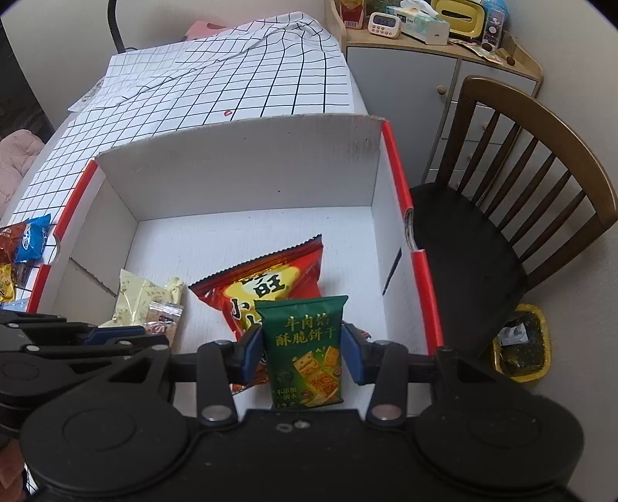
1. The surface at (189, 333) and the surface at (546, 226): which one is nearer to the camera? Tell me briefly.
The surface at (189, 333) is closest.
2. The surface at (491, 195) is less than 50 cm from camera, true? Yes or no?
no
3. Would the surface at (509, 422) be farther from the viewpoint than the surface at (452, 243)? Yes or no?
no
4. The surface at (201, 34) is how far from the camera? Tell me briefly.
Roughly 65.0 cm from the viewpoint.
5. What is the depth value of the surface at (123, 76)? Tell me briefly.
Maybe 57.9 cm.
